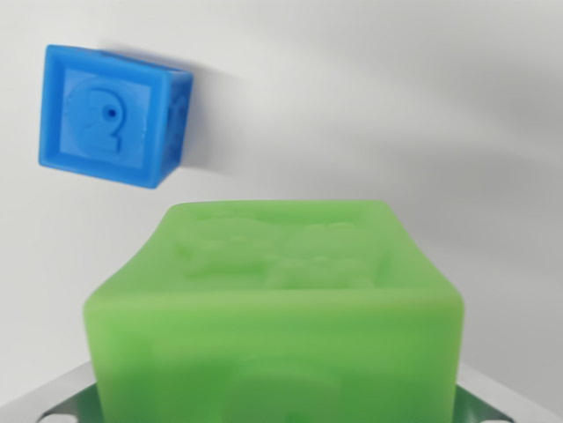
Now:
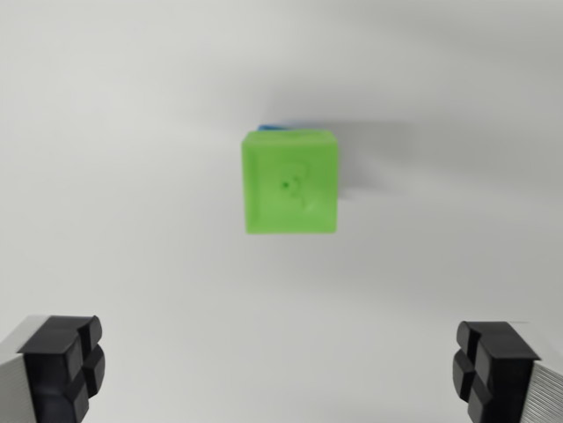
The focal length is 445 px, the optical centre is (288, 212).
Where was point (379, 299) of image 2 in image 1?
hidden
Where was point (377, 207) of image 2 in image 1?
[264, 189]
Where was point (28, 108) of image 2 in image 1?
out of view
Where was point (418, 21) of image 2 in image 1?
out of view
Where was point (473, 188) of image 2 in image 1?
[398, 174]
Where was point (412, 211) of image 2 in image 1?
[312, 199]
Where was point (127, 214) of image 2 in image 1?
out of view
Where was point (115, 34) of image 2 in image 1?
out of view
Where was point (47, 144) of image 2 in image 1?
out of view
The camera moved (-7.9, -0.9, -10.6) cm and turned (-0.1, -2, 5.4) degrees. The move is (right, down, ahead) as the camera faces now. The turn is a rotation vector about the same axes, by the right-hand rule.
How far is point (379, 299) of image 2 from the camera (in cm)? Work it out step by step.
Match in image 1: hidden, so can't triangulate
Estimated depth: about 38.7 cm
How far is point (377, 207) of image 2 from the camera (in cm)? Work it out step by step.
Match in image 1: (264, 189)
Lens distortion: small
With the camera's turn undone = (264, 189) rotated by (0.1, 2, -5.4) degrees = (277, 190)
Shift in x = 277 - 377 = -100 px
Pixels from centre = 277 - 288 = -11 px
Depth = (focal length * move right - pixels from centre * move ahead) / shift = (445 * (-7.9) - (-11) * (-10.6)) / (-100) = (-3515.5 - 116.6) / (-100) = -3632.1 / (-100) = 36.3 cm
